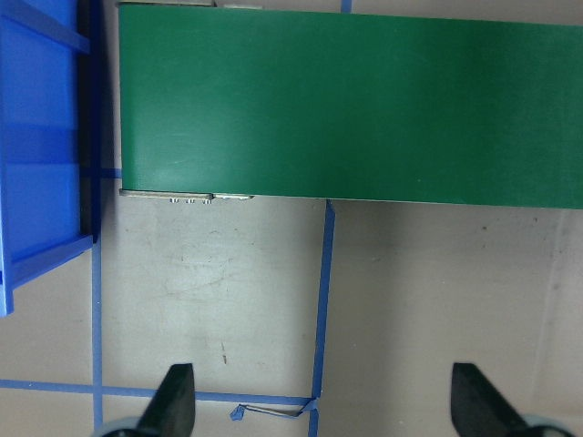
camera-nearest of pixel column 213, row 395 and pixel column 535, row 45: Pixel column 535, row 45.
dist pixel column 387, row 321 to pixel column 140, row 98: 324 mm.
Euclidean pixel column 86, row 298–pixel column 535, row 45: 484 mm.
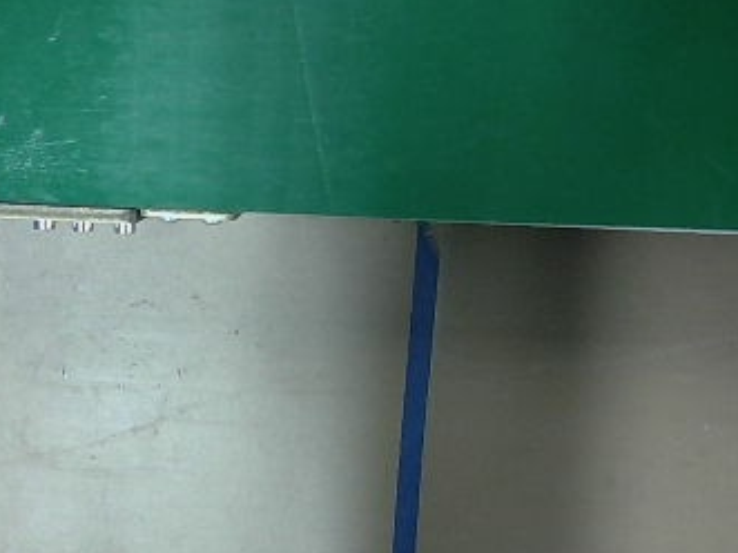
camera-nearest of pixel column 101, row 282 and pixel column 727, row 110: Pixel column 727, row 110.
dist pixel column 59, row 413 to pixel column 618, row 406: 239 mm.
Euclidean pixel column 132, row 168–pixel column 727, row 110: 205 mm.
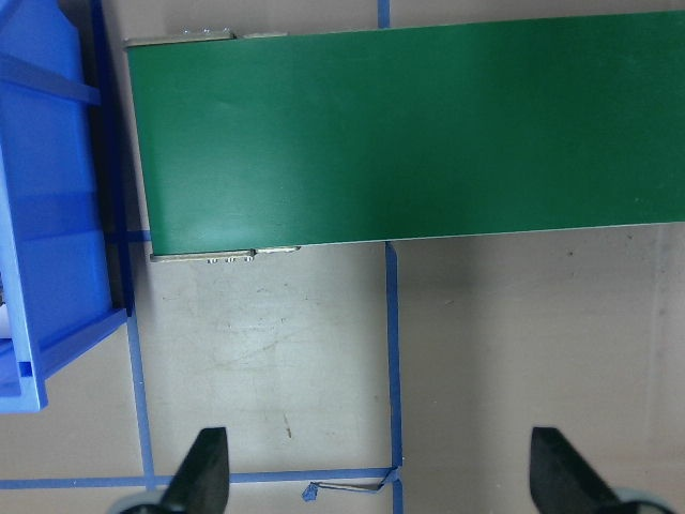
camera-nearest of pixel column 317, row 319 and pixel column 653, row 19: Pixel column 653, row 19.
dist pixel column 536, row 40 to pixel column 60, row 453: 548 mm.
Euclidean pixel column 653, row 19–pixel column 582, row 157: 105 mm.
